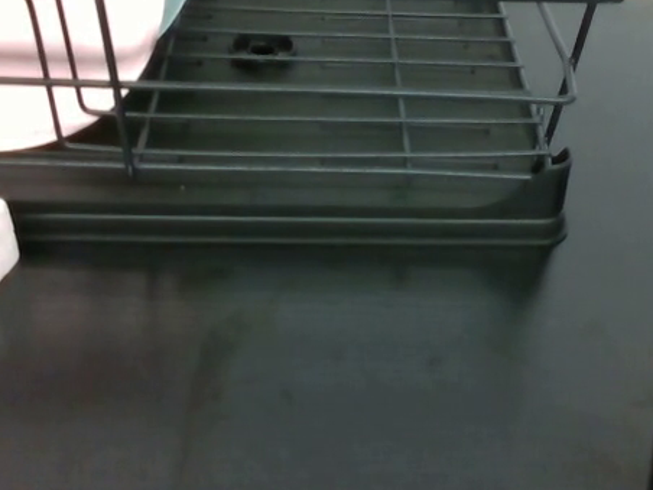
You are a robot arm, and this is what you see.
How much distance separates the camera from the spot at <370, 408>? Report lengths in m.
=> 0.346
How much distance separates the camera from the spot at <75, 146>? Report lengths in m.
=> 0.432
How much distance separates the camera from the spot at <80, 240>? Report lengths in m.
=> 0.414
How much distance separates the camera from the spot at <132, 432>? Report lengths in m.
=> 0.333
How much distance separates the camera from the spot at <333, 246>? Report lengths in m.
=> 0.418
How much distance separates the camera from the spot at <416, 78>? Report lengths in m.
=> 0.517
